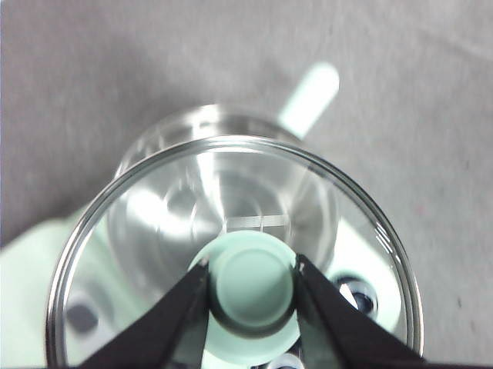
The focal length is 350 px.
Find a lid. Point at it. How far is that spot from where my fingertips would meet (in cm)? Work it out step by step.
Where the fingertips would meet: at (255, 268), depth ≈ 12.3 cm
Lid: at (199, 191), depth ≈ 18.3 cm
Forward = object depth - fingertip depth = 18.3 - 12.3 = 6.0 cm
Right of the fingertips ≈ -2.9 cm
Down from the fingertips ≈ -2.6 cm
Straight-line distance = √(forward² + right² + down²) = √(6.0² + (-2.9)² + (-2.6)²) = 7.2 cm
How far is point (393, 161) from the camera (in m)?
0.415
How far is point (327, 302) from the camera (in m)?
0.088
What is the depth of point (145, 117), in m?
0.403
